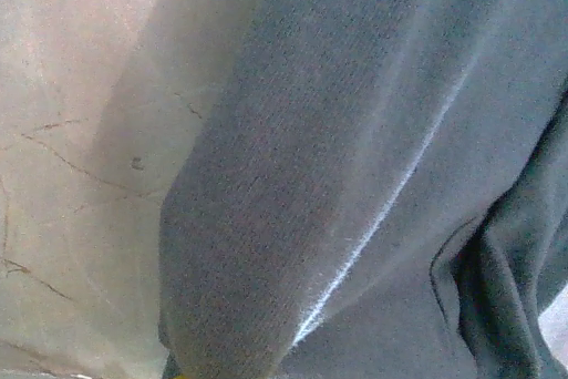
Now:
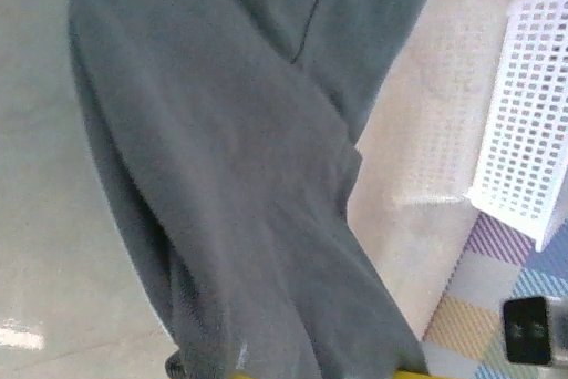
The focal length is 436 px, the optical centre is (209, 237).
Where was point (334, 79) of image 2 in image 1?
out of view
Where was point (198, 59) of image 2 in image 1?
out of view
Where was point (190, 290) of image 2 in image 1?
moved
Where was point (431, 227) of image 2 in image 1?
out of view
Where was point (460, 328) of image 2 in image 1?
out of view
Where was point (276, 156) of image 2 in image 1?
out of view
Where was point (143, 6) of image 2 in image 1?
out of view
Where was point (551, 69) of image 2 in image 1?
out of view
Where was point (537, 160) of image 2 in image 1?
out of view
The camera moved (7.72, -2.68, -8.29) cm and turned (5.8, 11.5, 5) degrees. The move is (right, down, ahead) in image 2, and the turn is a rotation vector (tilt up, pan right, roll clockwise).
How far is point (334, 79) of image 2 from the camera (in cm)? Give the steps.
In image 1: out of view, so can't triangulate
Depth by eye ≈ 28.5 cm
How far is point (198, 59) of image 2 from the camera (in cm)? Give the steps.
In image 1: out of view, so can't triangulate
Depth by eye ≈ 21.3 cm
